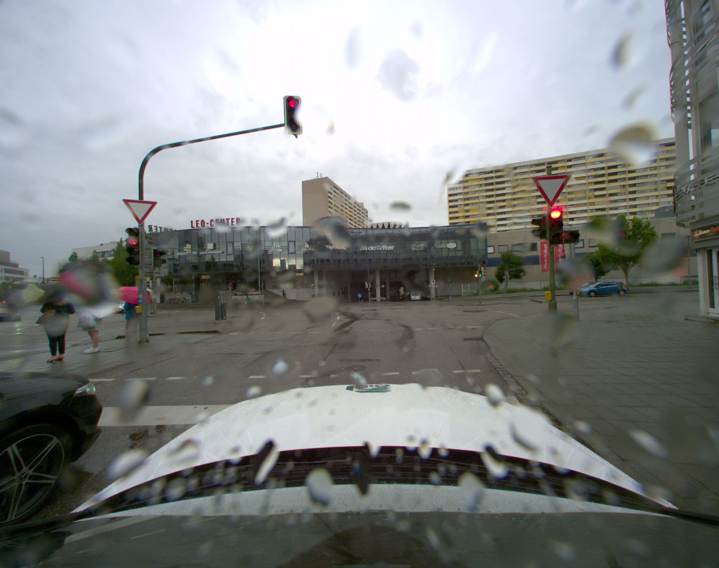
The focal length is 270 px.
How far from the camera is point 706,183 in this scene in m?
8.06

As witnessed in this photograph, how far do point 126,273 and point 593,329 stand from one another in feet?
230

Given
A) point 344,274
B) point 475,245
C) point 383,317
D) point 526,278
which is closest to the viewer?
point 383,317

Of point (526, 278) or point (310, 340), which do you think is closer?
point (310, 340)

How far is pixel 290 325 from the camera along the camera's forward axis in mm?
11316

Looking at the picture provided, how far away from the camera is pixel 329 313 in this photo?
1770cm

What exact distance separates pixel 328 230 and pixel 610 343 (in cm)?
4192

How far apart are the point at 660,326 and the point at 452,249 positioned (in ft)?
133

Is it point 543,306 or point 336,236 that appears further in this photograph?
point 336,236

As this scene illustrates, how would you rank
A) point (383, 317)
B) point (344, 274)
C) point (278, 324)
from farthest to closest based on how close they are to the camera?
point (344, 274), point (383, 317), point (278, 324)

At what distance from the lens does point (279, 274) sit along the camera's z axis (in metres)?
50.9

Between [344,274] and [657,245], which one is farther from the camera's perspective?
[344,274]

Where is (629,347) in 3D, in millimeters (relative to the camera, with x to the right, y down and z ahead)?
(5625, 1360, 5715)

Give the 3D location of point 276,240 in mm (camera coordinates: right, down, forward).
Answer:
(-14052, -6558, 43146)

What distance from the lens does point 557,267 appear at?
141 ft

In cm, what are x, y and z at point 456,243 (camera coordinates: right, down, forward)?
(1585, -664, 4648)

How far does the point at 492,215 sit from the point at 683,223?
405 inches

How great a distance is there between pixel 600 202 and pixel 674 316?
308 inches

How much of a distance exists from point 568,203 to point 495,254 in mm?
50016

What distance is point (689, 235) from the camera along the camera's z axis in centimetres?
915

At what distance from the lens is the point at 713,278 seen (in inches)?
339

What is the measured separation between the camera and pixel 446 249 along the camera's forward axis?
4702 centimetres

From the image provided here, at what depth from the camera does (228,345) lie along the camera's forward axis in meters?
7.21
